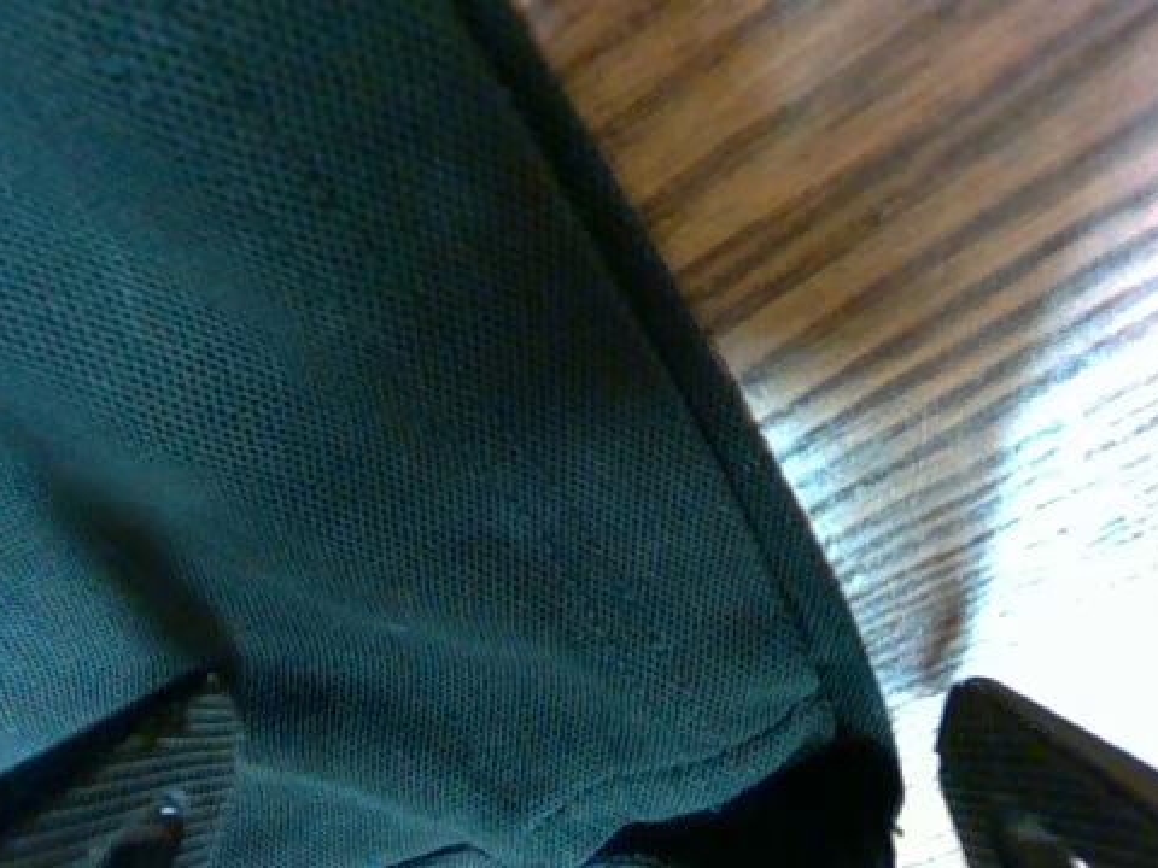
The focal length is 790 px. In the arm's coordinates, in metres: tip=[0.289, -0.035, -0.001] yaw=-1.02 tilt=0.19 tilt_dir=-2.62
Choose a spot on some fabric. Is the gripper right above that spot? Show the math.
Fabric: at (285, 423)
Spot straight below the gripper: (584, 713)
Gap right in the image ~ -0.029 m
Gap up in the image ~ 0.040 m
Image right, in the arm's axes = (cos(yaw), sin(yaw)) = (cos(-1.02), sin(-1.02)) = (0.523, -0.852)
Image up, in the arm's axes = (-sin(yaw), cos(yaw)) = (0.852, 0.523)
Move = gap right * image right + gap up * image up = -0.029 * (0.523, -0.852) + 0.040 * (0.852, 0.523) = (0.019, 0.046) m
Goal = tip + move = (0.289, -0.035) + (0.019, 0.046) = (0.308, 0.011) m
Length of the move = sqrt(0.019**2 + 0.046**2) = 0.050 m
Lined up (within 0.02 m)? 0.050 >= 0.02, so no
